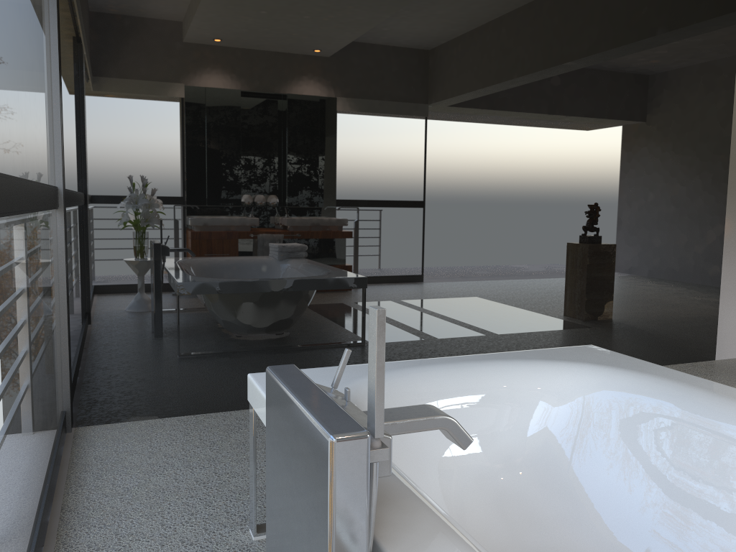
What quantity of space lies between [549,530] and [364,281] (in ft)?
5.59

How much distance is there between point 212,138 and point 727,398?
2326 mm

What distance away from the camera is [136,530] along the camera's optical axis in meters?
2.00

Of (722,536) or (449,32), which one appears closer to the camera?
(722,536)

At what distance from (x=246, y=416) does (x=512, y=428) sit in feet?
4.84

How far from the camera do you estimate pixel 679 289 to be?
4.17 metres

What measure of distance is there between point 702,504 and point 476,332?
1.98 metres

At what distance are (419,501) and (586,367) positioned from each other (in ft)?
3.87

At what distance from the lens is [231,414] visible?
10.2ft

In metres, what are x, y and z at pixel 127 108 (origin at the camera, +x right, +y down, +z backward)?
(-1.07, -0.72, -2.84)

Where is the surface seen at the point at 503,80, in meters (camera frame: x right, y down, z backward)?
(0.75, -1.05, -3.53)

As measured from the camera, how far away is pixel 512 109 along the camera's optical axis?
357 centimetres

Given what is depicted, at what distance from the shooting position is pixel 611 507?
1.88 metres

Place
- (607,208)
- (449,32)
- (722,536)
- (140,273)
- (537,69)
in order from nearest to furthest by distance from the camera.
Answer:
1. (722,536)
2. (140,273)
3. (449,32)
4. (537,69)
5. (607,208)

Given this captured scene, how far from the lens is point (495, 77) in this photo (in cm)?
351

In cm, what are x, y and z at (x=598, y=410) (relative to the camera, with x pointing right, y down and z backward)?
(73, 45, -203)

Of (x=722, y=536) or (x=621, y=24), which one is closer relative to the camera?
(x=722, y=536)

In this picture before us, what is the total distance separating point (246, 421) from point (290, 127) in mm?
1429

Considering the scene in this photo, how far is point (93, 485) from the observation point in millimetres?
2309

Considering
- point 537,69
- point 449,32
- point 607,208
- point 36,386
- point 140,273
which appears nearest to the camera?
point 140,273

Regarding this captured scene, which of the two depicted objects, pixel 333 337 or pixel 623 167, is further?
pixel 623 167

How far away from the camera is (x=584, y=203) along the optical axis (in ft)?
12.5

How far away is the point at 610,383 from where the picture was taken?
2.04 m
